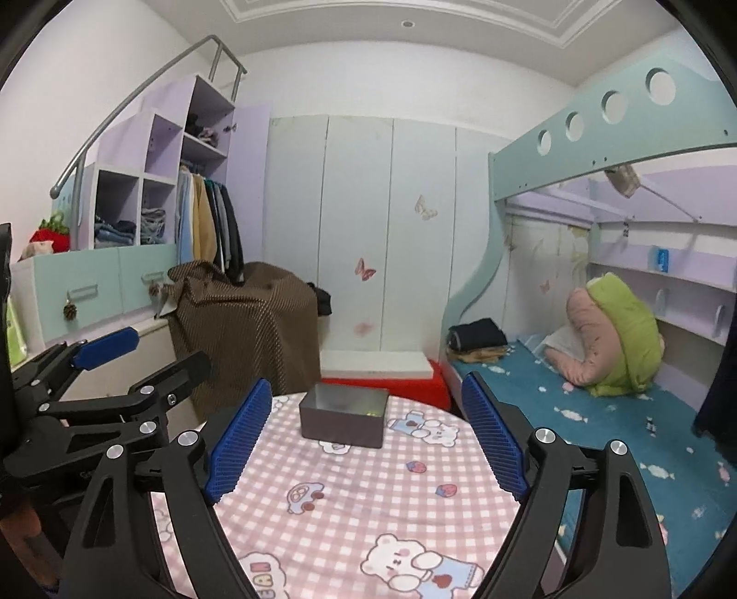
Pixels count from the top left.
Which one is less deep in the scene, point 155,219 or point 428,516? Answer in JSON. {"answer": "point 428,516"}
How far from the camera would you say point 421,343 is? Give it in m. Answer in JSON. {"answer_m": 1.780}
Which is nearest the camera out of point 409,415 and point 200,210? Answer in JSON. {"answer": "point 409,415"}
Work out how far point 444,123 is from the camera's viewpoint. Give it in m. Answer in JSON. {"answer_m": 1.507}
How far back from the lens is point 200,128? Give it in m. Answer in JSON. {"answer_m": 1.163}
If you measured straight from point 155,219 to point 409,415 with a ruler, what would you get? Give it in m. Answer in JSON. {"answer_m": 1.251}
